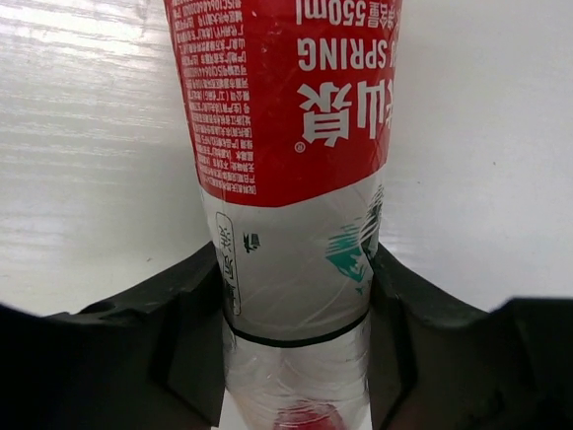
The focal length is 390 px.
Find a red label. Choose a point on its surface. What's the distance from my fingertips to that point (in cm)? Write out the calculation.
Where the fingertips would meet: pixel (299, 240), depth ≈ 14.9 cm
Red label: pixel (286, 40), depth ≈ 7.5 cm
Forward = object depth − fingertip depth = 7.5 − 14.9 = -7.4 cm
Right of the fingertips ≈ 0.0 cm
Down from the fingertips ≈ -4.7 cm
Distance = √(forward² + right² + down²) = √((-7.4)² + 0.0² + (-4.7)²) = 8.8 cm
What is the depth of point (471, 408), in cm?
5.0
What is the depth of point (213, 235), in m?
0.103
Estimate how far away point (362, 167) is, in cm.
9.2
